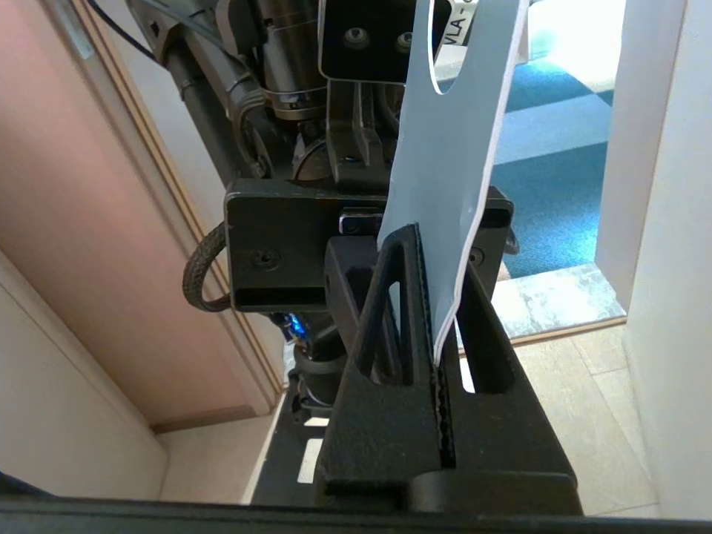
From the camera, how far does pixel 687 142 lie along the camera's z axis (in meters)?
0.69

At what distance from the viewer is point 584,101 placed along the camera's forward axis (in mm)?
2176

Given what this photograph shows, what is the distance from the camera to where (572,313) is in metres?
1.28

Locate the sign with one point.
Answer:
(452, 170)

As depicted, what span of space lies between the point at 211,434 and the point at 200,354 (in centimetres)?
28.7

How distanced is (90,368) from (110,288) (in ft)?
0.74

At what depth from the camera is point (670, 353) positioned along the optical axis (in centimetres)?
79.4

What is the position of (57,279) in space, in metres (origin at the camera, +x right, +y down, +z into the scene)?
(-0.604, 0.026, 0.991)

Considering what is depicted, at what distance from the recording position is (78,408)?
1.06m

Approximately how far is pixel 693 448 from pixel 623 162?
2.076 ft

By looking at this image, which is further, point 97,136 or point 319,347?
point 97,136

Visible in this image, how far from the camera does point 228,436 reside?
4.152 ft

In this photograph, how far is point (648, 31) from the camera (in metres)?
0.82

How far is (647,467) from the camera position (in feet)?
3.04

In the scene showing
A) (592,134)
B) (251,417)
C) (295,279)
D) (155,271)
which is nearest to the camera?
(295,279)

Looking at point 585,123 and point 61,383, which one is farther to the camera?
point 585,123

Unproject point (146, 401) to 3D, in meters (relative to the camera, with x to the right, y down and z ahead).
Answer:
(-0.527, 0.340, 1.225)

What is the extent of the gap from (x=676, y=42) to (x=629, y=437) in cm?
76.0
